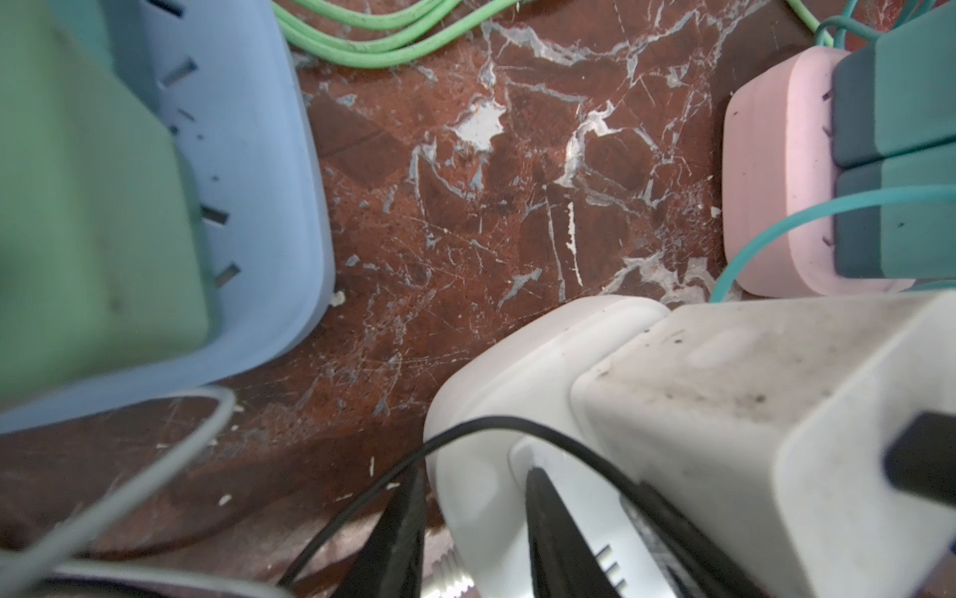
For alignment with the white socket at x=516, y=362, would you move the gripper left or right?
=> right
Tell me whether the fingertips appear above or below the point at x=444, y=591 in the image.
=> above
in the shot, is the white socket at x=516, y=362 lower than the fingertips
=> no
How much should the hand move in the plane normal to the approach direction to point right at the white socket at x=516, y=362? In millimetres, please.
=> right 13, up 28
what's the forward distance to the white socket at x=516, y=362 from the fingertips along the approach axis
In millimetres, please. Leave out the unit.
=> 18
